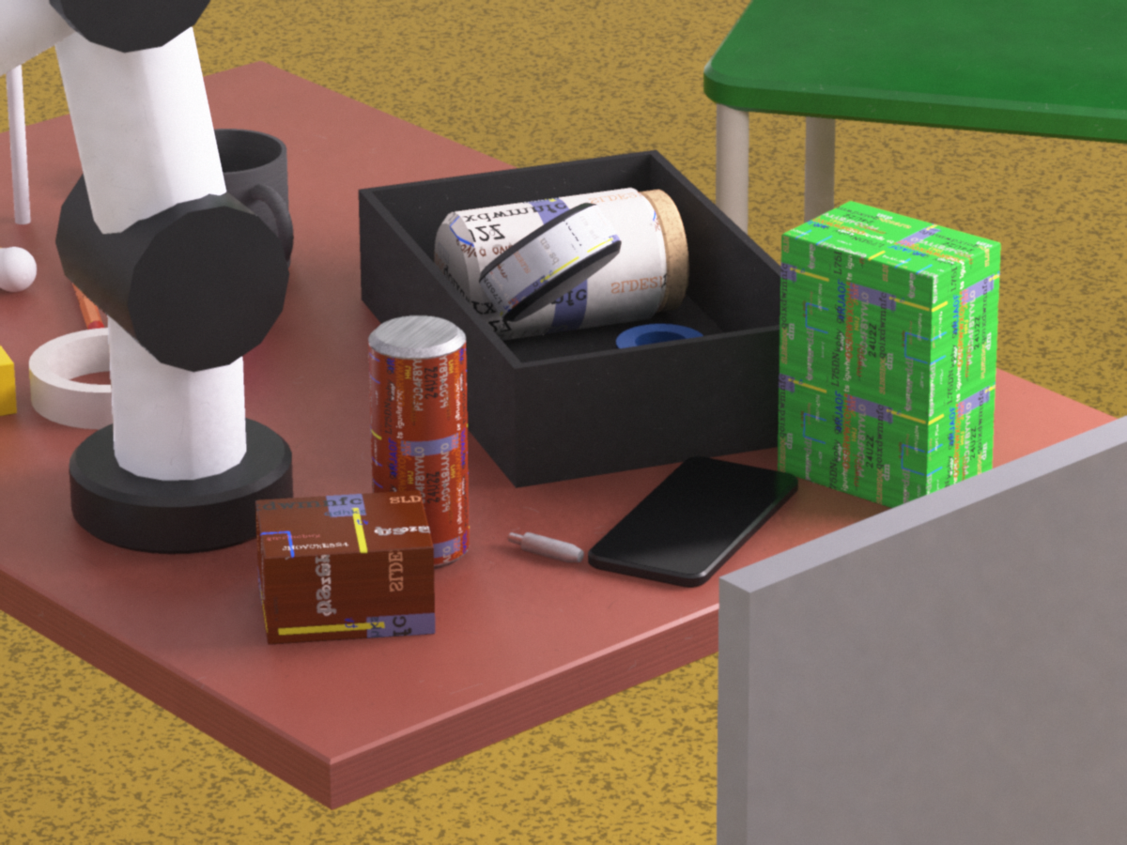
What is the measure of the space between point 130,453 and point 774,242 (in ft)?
7.207

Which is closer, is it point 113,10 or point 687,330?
point 113,10

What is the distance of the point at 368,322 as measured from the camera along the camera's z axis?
2.731 metres

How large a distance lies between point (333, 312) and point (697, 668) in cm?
102.7

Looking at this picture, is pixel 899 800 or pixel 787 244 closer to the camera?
pixel 899 800

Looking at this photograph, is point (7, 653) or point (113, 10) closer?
point (113, 10)

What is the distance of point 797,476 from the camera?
251.6 centimetres

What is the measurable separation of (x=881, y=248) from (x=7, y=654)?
58.02 inches

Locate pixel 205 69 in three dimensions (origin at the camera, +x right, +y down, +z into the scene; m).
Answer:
(-0.418, -0.412, 5.082)

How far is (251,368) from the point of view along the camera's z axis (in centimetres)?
266.6

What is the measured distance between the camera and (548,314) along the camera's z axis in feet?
8.749

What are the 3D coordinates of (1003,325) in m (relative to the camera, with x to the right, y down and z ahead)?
(0.442, -0.098, 4.373)

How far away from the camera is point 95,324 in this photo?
2.704 m

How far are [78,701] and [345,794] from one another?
1.457 meters

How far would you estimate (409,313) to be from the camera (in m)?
2.665

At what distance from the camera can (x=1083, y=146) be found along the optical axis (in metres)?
4.832

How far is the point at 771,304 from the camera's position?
103.15 inches
